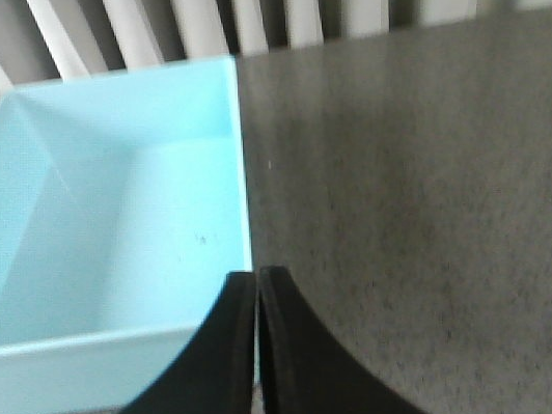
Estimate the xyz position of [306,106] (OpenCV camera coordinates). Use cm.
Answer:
(3.6, -11.8, 59.3)

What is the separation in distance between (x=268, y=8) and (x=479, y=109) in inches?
12.22

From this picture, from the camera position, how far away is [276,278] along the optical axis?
10.6 cm

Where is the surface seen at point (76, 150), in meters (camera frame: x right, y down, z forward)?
(-0.222, -0.062, 0.563)

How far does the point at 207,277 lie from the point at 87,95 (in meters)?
0.23

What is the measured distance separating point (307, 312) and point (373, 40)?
65.5cm

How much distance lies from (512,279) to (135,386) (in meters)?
0.28

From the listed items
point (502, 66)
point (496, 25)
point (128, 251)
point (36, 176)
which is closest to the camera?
point (128, 251)

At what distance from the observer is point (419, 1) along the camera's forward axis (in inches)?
26.89

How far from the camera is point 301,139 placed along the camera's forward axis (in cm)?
55.0

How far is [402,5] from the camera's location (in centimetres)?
69.4

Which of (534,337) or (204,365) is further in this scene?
(534,337)

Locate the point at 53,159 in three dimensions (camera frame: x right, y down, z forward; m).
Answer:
(-0.248, -0.053, 0.564)

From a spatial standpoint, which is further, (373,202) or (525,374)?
(373,202)

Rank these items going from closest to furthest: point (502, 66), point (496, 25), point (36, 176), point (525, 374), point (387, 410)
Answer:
point (387, 410)
point (525, 374)
point (36, 176)
point (502, 66)
point (496, 25)

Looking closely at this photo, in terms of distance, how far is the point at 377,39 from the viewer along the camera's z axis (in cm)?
68.4

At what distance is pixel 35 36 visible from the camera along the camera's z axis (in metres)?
0.71

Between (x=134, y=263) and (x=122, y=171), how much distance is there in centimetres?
13.5

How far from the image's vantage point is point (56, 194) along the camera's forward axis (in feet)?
1.75

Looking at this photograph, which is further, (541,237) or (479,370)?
(541,237)

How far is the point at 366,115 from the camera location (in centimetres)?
56.4

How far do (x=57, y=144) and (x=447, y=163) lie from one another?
41.0 centimetres

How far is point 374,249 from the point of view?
43.3 cm
